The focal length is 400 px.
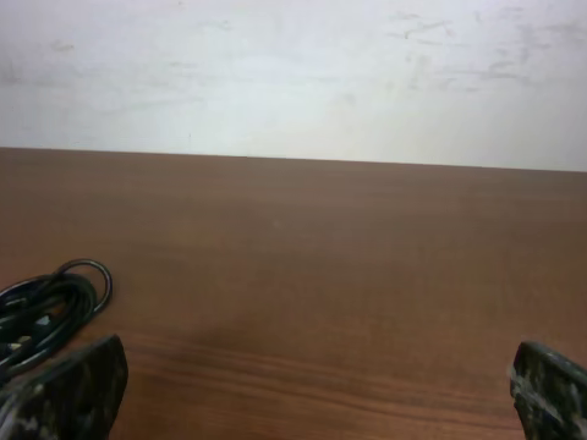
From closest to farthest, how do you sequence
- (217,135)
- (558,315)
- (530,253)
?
(558,315) → (530,253) → (217,135)

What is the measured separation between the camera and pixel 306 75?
0.571 m

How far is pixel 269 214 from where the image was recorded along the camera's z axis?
1.603 feet

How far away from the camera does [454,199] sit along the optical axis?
1.608 ft

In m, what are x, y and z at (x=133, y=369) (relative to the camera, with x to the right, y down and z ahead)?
(-0.118, 0.111, 0.303)

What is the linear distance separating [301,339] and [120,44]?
1.772 ft

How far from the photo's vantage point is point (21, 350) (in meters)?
0.294

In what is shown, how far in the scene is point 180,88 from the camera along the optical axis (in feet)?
2.061

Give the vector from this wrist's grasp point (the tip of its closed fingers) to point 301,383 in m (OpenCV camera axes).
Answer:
(-0.001, 0.080, 0.185)

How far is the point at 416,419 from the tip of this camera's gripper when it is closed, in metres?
0.193

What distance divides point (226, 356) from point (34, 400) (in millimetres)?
249

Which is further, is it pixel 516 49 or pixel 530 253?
pixel 516 49

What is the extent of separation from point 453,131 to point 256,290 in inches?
14.87

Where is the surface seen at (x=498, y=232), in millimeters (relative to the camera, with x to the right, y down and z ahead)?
(224, 14, 418)

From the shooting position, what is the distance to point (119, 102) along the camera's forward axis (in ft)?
2.182

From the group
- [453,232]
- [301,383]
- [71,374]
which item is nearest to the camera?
[71,374]

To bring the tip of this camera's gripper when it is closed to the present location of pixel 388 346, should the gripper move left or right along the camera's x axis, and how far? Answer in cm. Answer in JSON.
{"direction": "right", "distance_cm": 6.6}

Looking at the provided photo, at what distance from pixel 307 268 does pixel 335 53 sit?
322 millimetres

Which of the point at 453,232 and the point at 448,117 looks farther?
the point at 448,117

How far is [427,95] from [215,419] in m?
0.478

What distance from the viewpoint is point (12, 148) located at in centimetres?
76.8

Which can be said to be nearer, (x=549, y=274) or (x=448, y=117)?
(x=549, y=274)

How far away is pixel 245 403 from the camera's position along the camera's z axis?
26.9 centimetres

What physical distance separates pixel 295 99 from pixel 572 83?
37.6 cm

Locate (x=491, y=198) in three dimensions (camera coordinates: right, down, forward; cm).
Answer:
(25.0, -2.7, 48.3)

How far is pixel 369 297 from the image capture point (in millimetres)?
349

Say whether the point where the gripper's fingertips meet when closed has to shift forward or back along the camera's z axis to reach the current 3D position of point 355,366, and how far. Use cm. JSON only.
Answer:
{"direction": "forward", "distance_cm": 19.2}
